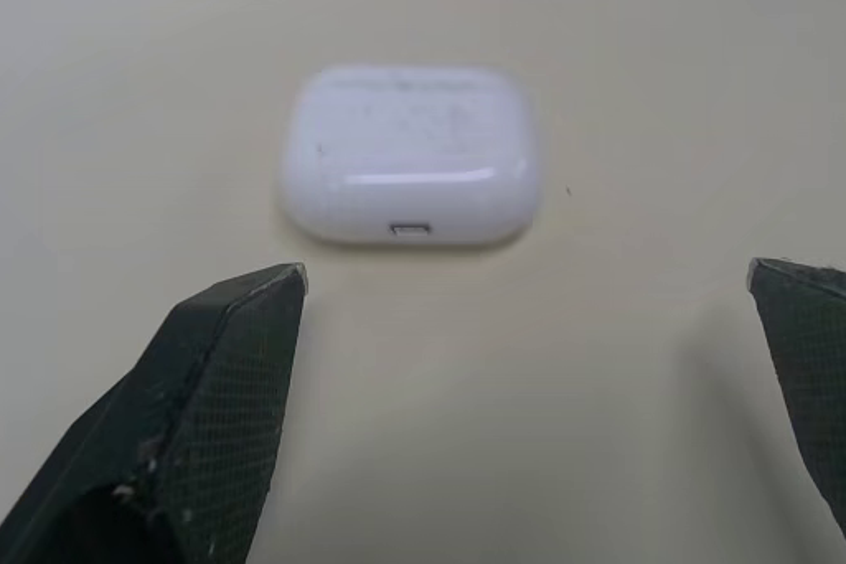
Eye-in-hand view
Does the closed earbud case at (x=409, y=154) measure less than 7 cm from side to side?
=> yes
